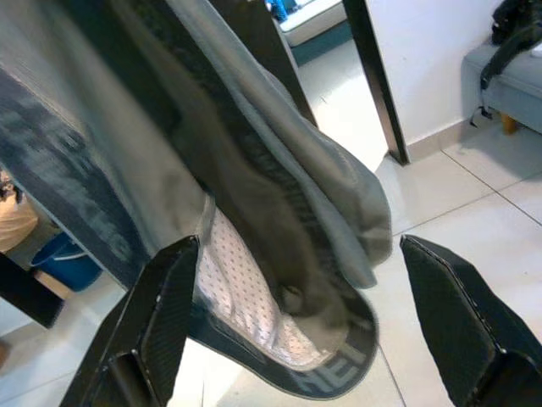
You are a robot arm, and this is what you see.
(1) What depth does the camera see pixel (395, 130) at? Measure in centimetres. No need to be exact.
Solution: 119 cm.
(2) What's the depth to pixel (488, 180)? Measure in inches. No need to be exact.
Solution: 41 in.
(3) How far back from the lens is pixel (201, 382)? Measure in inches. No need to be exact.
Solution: 38 in.
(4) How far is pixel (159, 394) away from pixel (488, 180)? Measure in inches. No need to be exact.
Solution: 47 in.
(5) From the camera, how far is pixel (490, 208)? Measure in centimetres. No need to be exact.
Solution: 97 cm.
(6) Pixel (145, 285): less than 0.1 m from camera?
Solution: Yes.
